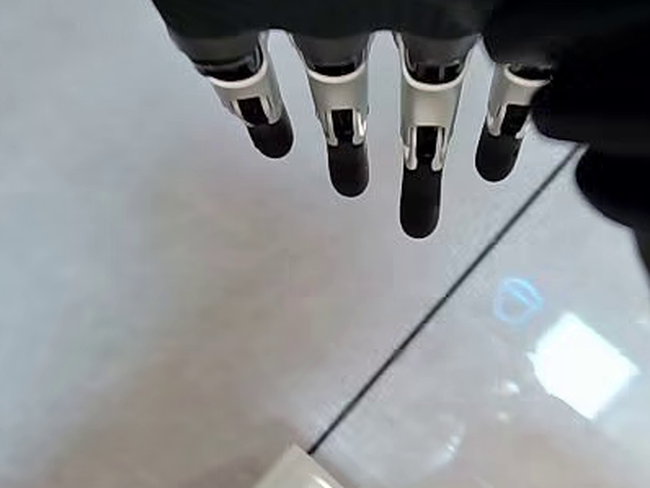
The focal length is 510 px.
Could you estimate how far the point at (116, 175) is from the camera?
561 millimetres
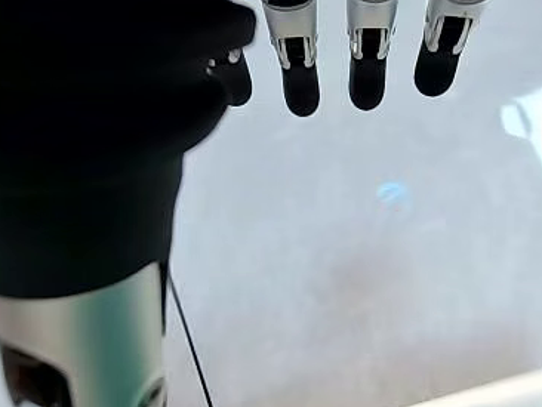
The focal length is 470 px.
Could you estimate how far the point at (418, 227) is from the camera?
547 millimetres
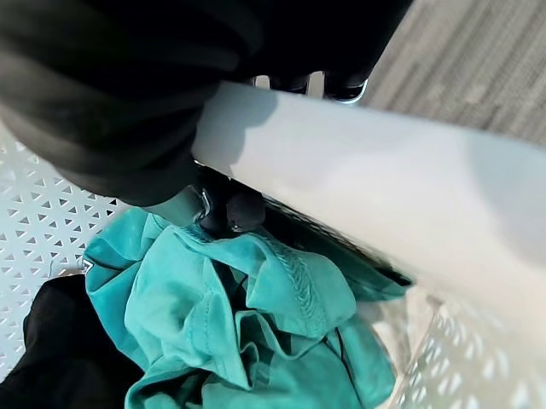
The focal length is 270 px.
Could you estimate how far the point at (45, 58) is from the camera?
43 millimetres
